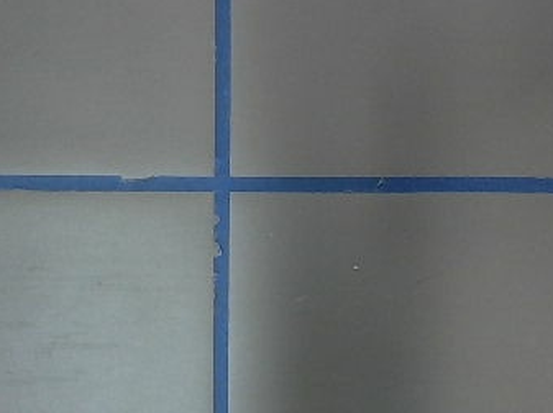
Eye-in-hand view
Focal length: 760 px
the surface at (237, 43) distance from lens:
48.5 centimetres.
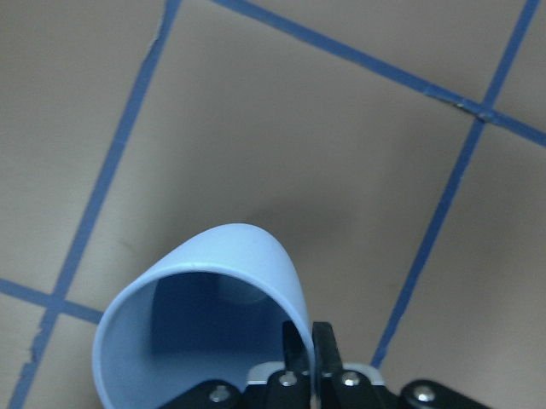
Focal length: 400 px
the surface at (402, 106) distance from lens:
29.4 centimetres.
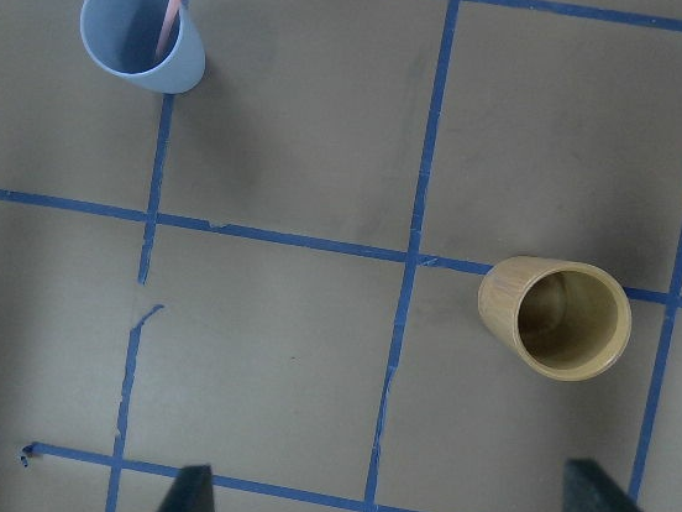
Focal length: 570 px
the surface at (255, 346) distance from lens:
54.1 centimetres.
